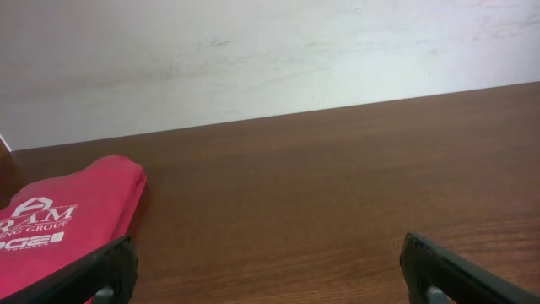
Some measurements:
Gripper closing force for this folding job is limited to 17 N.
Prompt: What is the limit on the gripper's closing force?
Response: 17 N

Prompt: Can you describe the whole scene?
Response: A dark brown wooden surface fills most of the view, with a plain pale wall behind it. A folded red cloth item with white printed lettering sits at the left edge. Two dark gripper fingers reach in from the bottom corners.

Prompt: what is distance of the red garment at (80,215) to the camera
Measure in centimeters. No need to be exact.
Response: 33 cm

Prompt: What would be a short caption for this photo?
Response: Folded red fabric on a wooden table

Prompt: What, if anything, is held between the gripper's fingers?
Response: Nothing

Prompt: I'd like to know the distance between the spot at (389,95) and the red garment at (80,215). Measure in centimeters. No need to be exact.
Response: 62 cm

